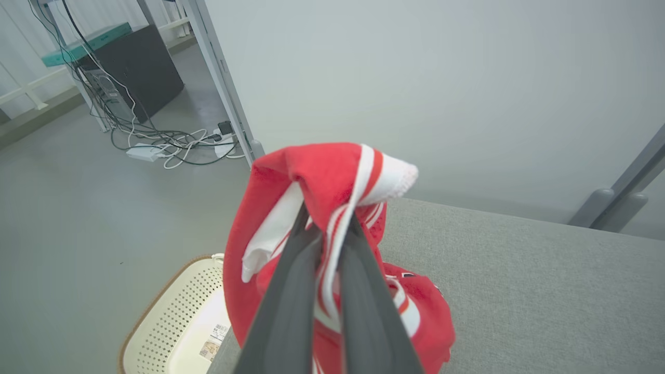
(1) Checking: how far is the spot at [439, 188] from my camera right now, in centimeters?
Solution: 74.9 centimeters
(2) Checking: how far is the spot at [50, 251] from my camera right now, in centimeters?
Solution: 95.9 centimeters
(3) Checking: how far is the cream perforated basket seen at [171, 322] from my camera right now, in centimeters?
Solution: 52.8 centimeters
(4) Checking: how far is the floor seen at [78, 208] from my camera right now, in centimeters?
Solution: 111.9 centimeters
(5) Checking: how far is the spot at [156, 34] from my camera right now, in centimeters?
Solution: 157.8 centimeters
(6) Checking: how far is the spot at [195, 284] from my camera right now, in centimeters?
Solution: 58.5 centimeters
